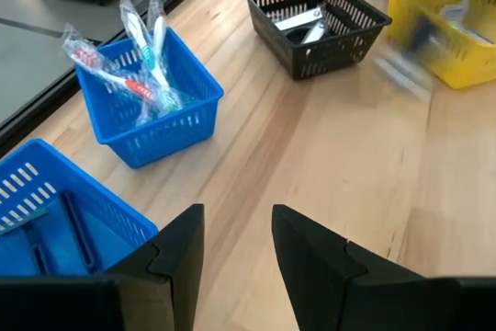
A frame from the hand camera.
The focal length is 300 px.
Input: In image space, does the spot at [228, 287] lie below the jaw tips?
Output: Yes
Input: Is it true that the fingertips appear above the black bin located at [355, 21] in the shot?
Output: No
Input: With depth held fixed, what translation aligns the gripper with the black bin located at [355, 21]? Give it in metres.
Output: Right by 0.155 meters, up by 0.099 meters
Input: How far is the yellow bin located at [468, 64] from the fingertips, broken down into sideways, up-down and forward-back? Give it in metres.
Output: Right by 0.229 meters, up by 0.052 meters, forward by 0.196 meters
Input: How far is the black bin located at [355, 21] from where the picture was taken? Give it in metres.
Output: Approximately 0.343 meters
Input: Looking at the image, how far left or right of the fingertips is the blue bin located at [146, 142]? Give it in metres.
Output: Left by 0.069 meters
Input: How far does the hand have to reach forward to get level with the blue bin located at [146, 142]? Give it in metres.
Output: Approximately 0.159 meters
